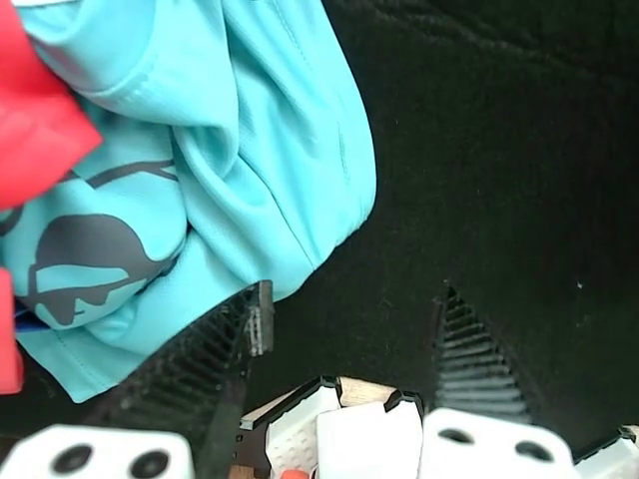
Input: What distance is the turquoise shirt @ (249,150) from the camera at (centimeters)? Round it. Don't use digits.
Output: twenty centimetres
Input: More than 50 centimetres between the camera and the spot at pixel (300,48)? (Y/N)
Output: N
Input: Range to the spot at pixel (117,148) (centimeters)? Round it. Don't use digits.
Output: seventeen centimetres
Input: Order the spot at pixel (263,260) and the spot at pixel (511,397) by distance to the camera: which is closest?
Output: the spot at pixel (511,397)
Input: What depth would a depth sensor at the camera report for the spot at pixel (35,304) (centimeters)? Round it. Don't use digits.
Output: seventeen centimetres
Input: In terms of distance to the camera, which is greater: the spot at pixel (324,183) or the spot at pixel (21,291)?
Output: the spot at pixel (324,183)
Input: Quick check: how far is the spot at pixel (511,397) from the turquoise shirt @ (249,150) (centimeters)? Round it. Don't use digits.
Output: fifteen centimetres
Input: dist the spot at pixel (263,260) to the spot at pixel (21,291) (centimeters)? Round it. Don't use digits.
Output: ten centimetres
